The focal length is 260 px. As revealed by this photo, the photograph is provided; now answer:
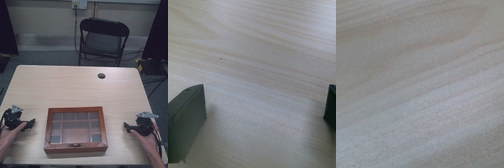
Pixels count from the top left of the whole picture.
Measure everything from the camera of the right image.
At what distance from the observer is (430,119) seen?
0.105 metres

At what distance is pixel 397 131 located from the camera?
10.1 centimetres

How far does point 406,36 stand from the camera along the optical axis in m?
0.121

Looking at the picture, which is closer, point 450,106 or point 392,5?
point 450,106

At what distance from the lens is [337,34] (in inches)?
4.65

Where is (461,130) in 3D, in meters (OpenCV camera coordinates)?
(0.016, 0.018, 0.104)

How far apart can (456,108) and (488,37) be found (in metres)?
0.040

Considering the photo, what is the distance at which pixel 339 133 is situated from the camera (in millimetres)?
98

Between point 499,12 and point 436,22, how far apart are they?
0.032m

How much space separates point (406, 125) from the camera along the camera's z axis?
10.3cm

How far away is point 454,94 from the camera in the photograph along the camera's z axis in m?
0.111

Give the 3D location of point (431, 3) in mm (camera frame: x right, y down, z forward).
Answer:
(6, -41, 132)

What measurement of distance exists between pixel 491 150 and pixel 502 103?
0.069 ft

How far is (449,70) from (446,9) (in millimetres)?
35

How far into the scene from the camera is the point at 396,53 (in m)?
0.117

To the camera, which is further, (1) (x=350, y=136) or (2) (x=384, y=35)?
(2) (x=384, y=35)

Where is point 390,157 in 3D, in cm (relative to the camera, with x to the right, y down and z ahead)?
(-1.1, 2.8, 9.7)

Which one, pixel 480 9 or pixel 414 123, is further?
pixel 480 9

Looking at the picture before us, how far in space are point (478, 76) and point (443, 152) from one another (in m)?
0.037

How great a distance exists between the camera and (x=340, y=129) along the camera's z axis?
0.325ft
